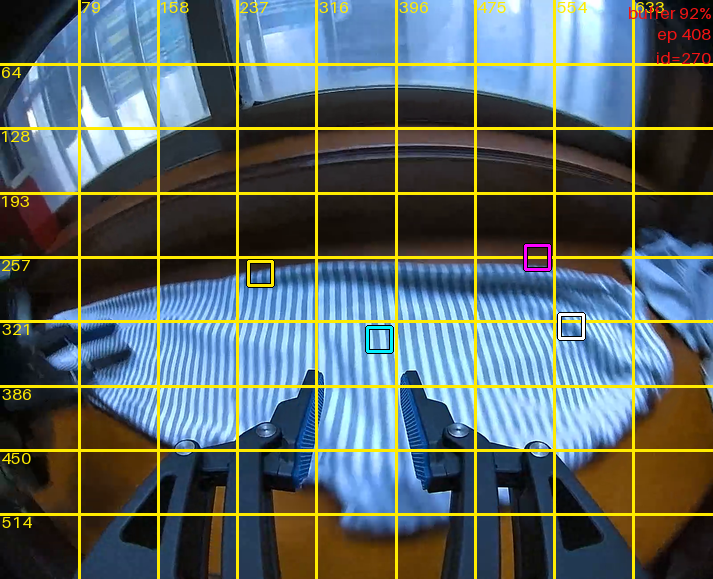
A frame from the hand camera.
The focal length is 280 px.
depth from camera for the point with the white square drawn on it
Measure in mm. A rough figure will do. That's 176 mm.
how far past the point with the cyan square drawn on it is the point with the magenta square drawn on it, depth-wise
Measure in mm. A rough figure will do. By about 42 mm.
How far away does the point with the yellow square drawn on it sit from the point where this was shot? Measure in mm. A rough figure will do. I'd estimate 235 mm.
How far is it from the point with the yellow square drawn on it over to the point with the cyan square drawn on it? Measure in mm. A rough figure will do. Close to 122 mm.
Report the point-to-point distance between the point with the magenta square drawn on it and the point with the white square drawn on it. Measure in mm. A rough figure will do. That's roughly 89 mm.
